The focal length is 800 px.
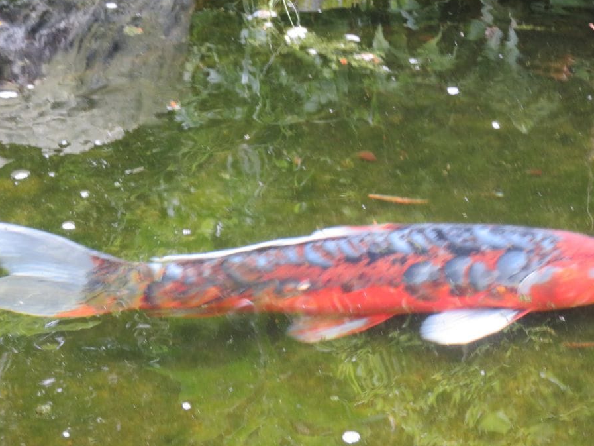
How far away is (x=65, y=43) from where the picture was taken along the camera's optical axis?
522cm

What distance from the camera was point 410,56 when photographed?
509cm

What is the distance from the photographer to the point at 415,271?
122 inches

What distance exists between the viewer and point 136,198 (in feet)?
12.4

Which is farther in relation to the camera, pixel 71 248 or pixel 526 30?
pixel 526 30

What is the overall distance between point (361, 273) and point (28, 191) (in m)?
1.69

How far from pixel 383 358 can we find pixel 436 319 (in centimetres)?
25

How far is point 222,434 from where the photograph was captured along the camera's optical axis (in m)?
2.76

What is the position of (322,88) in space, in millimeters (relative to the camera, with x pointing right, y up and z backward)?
(152, 785, -4718)

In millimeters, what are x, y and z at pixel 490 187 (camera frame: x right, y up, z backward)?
(924, 171, -3809)

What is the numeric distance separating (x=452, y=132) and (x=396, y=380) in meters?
1.77

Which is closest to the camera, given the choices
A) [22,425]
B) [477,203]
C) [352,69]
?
[22,425]

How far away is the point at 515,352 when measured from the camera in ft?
9.90

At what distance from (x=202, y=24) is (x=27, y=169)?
2029mm

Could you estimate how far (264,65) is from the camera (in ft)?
16.3

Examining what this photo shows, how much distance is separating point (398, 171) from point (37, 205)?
5.60 ft

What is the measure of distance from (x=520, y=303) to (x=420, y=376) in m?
0.49

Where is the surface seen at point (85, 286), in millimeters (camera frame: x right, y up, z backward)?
(-797, -240, -3065)

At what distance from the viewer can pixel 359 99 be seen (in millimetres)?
4605

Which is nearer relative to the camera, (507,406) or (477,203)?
(507,406)

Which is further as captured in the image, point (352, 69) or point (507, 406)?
point (352, 69)

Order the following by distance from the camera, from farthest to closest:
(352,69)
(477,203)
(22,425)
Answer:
(352,69)
(477,203)
(22,425)

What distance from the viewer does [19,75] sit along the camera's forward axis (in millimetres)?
4885
